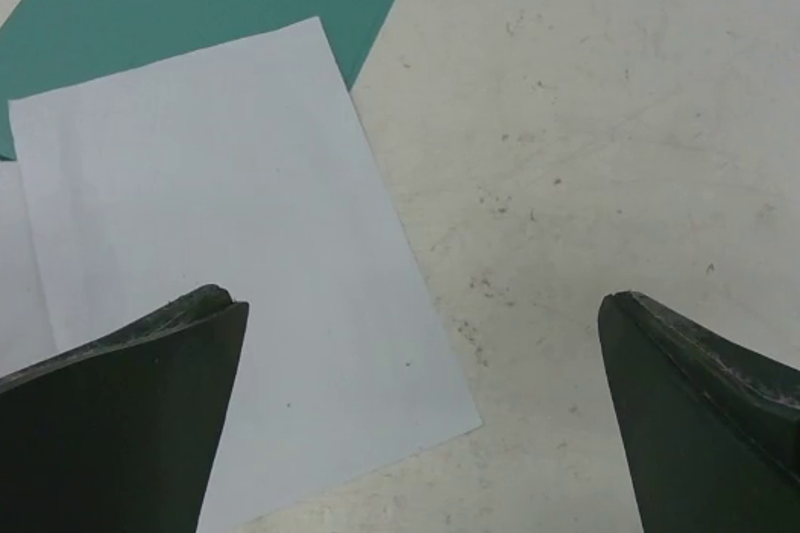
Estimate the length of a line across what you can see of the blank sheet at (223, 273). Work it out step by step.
Physical size ≈ 21.1 cm
Opposite edges: (57, 341), (390, 206)
Apparent size = √((390 - 57)² + (341 - 206)²) = 359 px
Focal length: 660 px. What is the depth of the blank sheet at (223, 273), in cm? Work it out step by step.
Distance = focal length · physical size / apparent size = 660 · 21.1 / 359 = 38.8 cm
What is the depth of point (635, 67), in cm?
45.5
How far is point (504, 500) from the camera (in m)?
0.35
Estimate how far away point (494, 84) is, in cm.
45.1
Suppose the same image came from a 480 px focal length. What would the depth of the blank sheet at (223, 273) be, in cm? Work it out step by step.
Distance = focal length · physical size / apparent size = 480 · 21.1 / 359 = 28.2 cm
